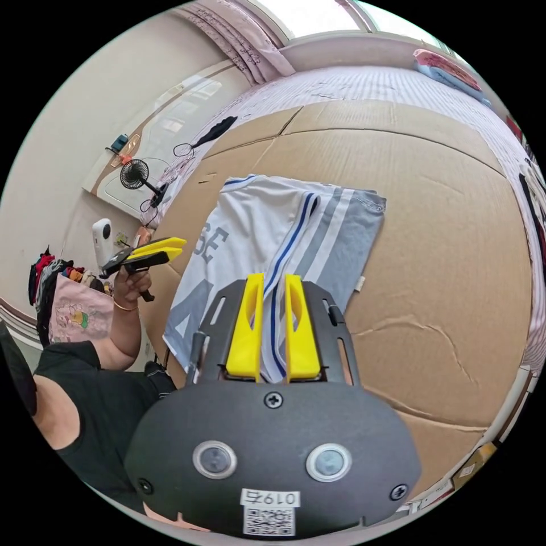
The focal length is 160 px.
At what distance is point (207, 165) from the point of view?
0.71 meters

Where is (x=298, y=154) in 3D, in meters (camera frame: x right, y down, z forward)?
(0.070, -0.371, 0.395)

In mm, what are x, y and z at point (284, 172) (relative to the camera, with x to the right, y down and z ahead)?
(27, -297, 394)

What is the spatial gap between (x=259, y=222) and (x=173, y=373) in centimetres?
53.1

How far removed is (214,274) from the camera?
0.38 metres

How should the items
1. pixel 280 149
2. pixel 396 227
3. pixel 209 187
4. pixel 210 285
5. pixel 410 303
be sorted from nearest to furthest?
pixel 410 303
pixel 396 227
pixel 210 285
pixel 280 149
pixel 209 187

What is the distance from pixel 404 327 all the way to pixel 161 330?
680mm

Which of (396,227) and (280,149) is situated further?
(280,149)

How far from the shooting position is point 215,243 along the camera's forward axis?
40.7 cm

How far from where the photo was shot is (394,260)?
8.50 inches

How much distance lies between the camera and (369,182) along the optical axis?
26.9 centimetres

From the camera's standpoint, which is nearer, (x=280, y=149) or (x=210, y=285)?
(x=210, y=285)

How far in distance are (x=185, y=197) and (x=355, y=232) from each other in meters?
0.83

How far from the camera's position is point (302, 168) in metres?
0.37

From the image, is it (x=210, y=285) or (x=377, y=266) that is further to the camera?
(x=210, y=285)

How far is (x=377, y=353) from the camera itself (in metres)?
0.19

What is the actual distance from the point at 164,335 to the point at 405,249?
0.67 m

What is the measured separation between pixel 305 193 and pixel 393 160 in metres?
0.25

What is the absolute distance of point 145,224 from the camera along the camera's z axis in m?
1.08

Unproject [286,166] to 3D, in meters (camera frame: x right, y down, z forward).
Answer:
(0.033, -0.321, 0.399)

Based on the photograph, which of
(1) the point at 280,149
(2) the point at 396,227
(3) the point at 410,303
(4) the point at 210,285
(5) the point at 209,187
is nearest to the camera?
(3) the point at 410,303

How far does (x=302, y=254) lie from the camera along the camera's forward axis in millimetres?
277

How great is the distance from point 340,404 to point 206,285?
0.40 metres
